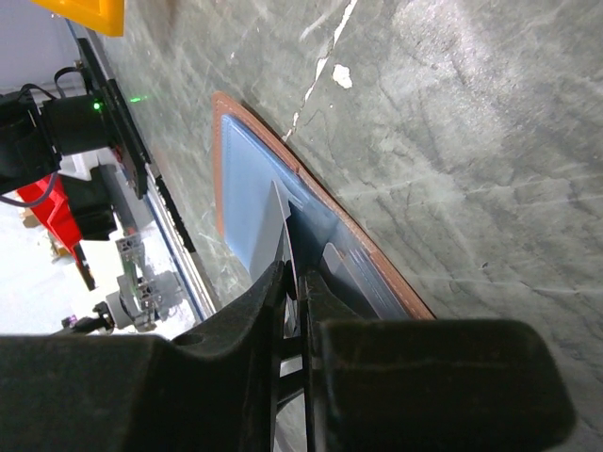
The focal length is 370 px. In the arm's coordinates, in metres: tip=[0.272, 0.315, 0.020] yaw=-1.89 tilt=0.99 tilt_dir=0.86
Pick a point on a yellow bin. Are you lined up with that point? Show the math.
Yellow bin: at (101, 16)
Spot straight below the gripper: (308, 261)
Offset right in the picture: about -0.145 m
Offset up in the picture: about 0.084 m
Picture right, in the arm's axes = (cos(yaw), sin(yaw)) = (cos(-1.89), sin(-1.89)) = (-0.314, -0.949)
Picture up, in the arm's axes = (-sin(yaw), cos(yaw)) = (0.949, -0.314)
Move = offset right * picture right + offset up * picture up = -0.145 * (-0.314, -0.949) + 0.084 * (0.949, -0.314) = (0.125, 0.111) m
New position = tip + move = (0.272, 0.315) + (0.125, 0.111) = (0.397, 0.426) m
Distance to move = sqrt(0.125^2 + 0.111^2) = 0.167 m
Lined up (within 0.02 m)? 0.167 >= 0.02, so no
